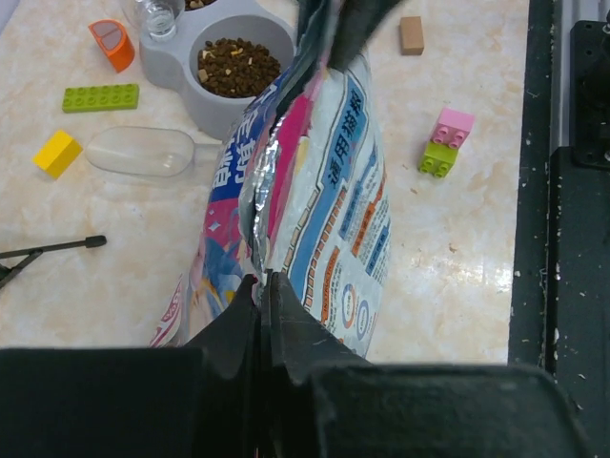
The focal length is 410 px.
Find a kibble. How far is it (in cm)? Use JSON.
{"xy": [238, 67], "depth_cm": 49.5}
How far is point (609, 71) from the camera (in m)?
0.421
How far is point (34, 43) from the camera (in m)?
0.575
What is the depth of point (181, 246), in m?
0.452
